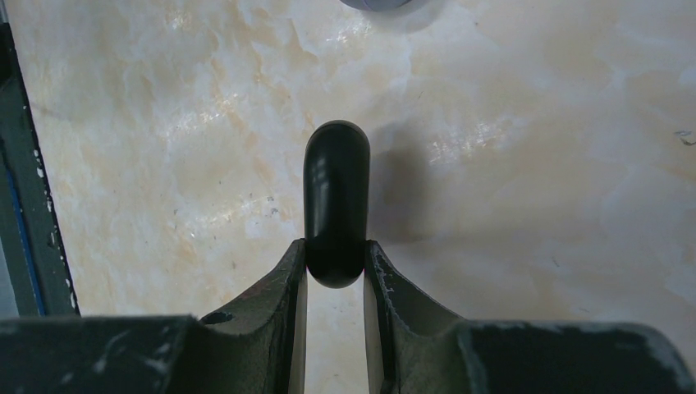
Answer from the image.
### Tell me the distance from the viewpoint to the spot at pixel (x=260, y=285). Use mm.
95 mm

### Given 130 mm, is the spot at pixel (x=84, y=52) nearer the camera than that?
No

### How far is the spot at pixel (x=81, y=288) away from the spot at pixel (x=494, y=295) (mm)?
356 mm

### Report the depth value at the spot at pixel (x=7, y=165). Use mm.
362 mm

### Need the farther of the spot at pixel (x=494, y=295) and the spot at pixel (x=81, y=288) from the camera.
The spot at pixel (x=81, y=288)

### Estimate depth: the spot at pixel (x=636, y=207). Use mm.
120 mm

